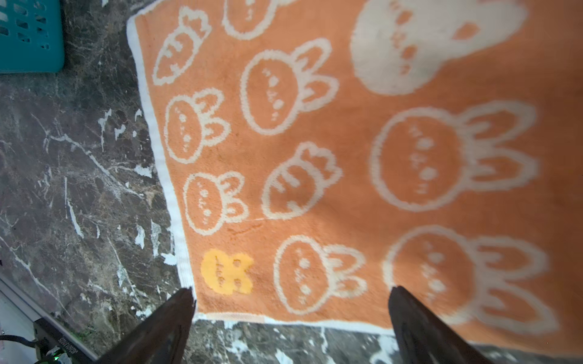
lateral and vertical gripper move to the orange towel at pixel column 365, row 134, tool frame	Right: 4.5 centimetres, up: 5.8 centimetres
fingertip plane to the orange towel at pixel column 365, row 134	5.5 centimetres
